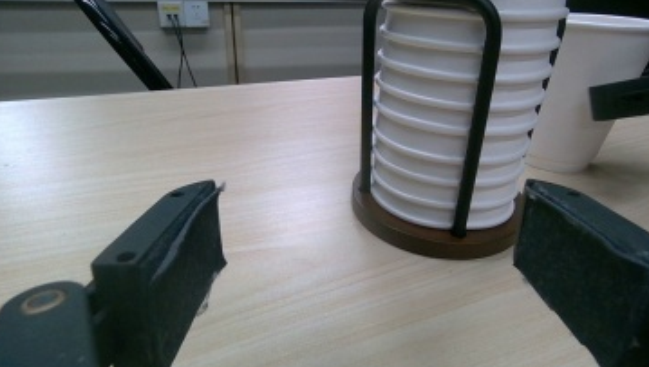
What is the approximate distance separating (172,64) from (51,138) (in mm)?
1246

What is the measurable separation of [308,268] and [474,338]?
3.23 inches

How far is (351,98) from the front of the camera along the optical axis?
1.506 ft

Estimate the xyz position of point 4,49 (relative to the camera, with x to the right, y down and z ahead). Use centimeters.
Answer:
(-103.6, -43.4, 126.7)

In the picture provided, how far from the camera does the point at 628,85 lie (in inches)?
8.99

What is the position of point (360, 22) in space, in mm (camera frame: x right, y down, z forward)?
(155, -689, 1664)

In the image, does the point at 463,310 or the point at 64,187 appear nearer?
the point at 463,310

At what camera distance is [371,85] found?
21.1 cm

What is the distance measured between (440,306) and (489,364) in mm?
32

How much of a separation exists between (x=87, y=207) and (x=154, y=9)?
134.4cm

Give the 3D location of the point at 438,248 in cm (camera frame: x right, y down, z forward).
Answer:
(5.9, 3.4, 20.3)

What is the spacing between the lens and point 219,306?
17.5 cm

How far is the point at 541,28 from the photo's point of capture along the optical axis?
16.4 centimetres

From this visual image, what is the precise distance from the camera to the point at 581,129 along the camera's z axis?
0.276 meters

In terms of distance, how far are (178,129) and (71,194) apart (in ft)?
0.407

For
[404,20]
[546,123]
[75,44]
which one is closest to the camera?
[404,20]

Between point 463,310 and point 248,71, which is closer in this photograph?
point 463,310

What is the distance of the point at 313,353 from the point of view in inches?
6.08

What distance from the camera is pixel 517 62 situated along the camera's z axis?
0.168 m

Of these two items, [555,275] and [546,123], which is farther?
[546,123]

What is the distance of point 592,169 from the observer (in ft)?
1.005

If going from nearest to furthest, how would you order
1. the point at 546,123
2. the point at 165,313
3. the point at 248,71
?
1. the point at 165,313
2. the point at 546,123
3. the point at 248,71

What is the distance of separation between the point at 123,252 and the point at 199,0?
4.963ft
